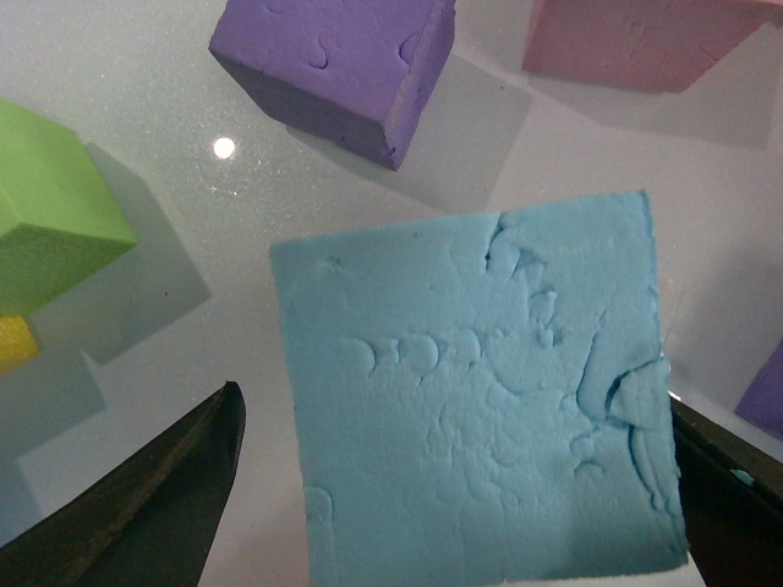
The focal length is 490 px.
[request] which direction should the robot hand go, and how much, to face the blue block straight on
[mm] A rough figure will do.
[reply] right by 7 mm, up by 17 mm
